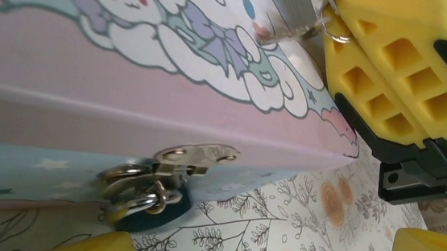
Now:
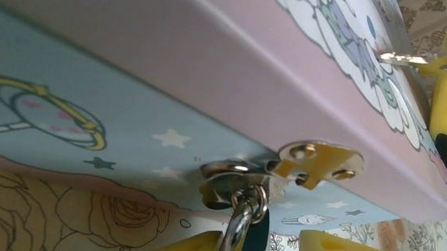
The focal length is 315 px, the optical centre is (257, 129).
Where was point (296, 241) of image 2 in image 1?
[227, 202]
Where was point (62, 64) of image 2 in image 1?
out of view
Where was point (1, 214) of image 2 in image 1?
out of view
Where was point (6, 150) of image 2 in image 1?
out of view
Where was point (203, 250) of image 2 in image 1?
on the gripper
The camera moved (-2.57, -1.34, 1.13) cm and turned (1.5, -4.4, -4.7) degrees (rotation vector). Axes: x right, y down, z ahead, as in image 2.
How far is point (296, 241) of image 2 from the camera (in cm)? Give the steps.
Match in image 1: (227, 202)
Lens distortion: small
With the camera's turn undone = (227, 202) rotated by (-1.5, 4.4, 4.7) degrees = (245, 209)
Shift in x = 245 - 296 = -51 px
Pixels from centre = 245 - 257 = -12 px
Depth = (focal length × move right - pixels from centre × move ahead) / shift = (315 × (-2.57) - (-12) × 1.13) / (-51) = (-809.55 - (-13.56)) / (-51) = -795.99 / (-51) = 15.6 cm
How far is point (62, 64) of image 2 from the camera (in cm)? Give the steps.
Match in image 1: out of view, so can't triangulate
Depth by eye ≈ 4.2 cm
